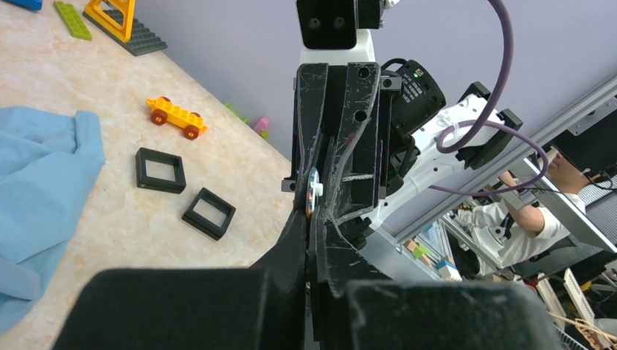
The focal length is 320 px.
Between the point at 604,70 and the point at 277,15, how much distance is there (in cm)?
73.0

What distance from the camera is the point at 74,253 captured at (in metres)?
0.372

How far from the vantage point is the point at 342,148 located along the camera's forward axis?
181 mm

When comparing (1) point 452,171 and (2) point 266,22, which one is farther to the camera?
(2) point 266,22

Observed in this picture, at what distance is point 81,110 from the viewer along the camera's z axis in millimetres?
513

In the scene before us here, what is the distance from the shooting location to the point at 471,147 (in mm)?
483

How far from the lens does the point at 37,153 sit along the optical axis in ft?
1.269

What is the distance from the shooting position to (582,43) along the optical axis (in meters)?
0.653

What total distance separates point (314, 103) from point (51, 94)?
1.630 ft

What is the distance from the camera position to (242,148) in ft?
2.423

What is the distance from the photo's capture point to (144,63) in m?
0.708

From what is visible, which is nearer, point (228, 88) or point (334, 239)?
point (334, 239)

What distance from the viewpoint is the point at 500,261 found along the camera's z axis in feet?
4.425

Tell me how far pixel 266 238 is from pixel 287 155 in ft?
1.192

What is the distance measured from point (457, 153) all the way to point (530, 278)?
3496 mm

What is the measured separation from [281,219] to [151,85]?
39.2cm

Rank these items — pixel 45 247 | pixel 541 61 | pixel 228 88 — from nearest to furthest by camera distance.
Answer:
pixel 45 247
pixel 541 61
pixel 228 88

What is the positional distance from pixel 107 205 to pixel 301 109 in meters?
0.363

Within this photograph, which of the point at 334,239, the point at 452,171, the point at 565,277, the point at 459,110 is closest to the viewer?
the point at 334,239

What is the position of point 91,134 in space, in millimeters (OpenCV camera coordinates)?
(-322, -61, 473)

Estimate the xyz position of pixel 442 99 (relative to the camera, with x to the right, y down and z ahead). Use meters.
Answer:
(0.123, -0.069, 0.288)

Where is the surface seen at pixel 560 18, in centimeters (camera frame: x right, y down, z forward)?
(52.3, -32.4, 64.3)

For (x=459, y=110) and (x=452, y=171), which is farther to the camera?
(x=452, y=171)
